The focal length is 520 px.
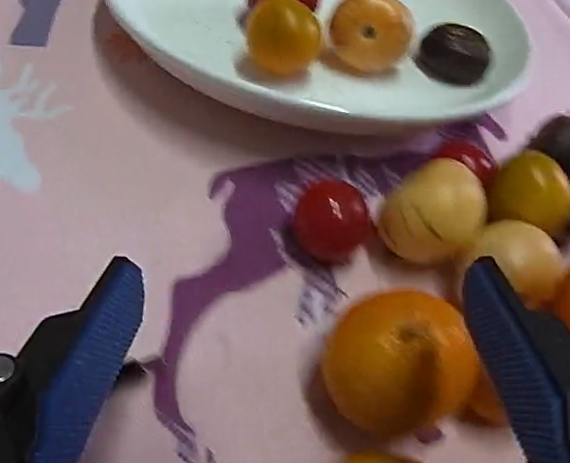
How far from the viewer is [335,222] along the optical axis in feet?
0.616

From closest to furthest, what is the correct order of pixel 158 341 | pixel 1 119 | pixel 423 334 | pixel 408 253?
pixel 423 334, pixel 158 341, pixel 408 253, pixel 1 119

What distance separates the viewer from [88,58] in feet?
0.814

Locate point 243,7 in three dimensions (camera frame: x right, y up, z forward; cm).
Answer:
(-2.6, 13.5, 29.2)

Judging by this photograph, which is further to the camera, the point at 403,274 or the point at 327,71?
the point at 327,71

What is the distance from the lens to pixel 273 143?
0.770ft

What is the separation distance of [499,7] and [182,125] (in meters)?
0.226

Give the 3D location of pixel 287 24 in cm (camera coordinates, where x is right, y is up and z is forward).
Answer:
(0.1, 9.6, 22.9)

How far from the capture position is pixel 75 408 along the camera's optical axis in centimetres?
8.1

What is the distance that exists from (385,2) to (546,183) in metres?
0.124

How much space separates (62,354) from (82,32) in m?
0.235

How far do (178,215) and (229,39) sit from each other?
0.116 m

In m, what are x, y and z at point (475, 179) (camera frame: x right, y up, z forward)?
(0.074, 0.018, 0.191)

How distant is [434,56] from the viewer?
26.4cm

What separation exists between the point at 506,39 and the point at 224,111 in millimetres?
182

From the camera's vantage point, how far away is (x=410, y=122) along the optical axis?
0.669 ft

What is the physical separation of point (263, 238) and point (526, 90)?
211 mm

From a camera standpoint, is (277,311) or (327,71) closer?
(277,311)

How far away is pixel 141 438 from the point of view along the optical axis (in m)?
0.149

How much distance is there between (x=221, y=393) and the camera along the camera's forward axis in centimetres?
16.3

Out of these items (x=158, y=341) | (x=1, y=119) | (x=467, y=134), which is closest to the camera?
(x=158, y=341)

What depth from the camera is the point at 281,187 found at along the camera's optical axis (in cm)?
22.1

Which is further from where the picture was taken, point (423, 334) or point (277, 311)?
point (277, 311)
